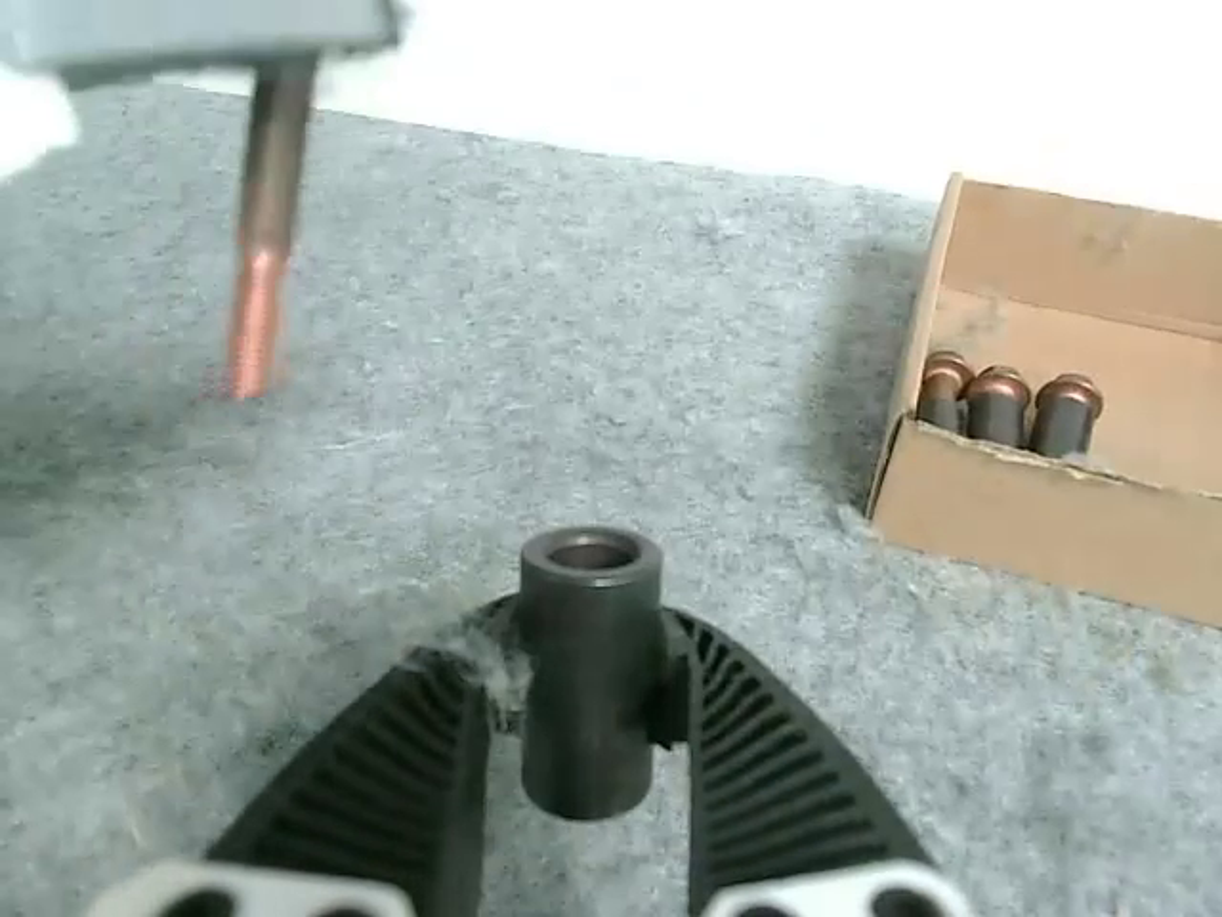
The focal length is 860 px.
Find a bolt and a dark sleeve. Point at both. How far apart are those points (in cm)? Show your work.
Bolt: at (258, 237), depth ≈ 15.7 cm
Dark sleeve: at (589, 660), depth ≈ 10.9 cm
Gap across the image ≈ 9.1 cm
Depth gap = 15.7 - 10.9 = 4.8 cm
Straight-line distance = √(gap across the image² + depth gap²) = √(9.1² + 4.8²) = 10.3 cm
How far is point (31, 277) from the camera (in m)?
0.350
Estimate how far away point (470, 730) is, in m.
0.100
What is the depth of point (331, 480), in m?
0.274
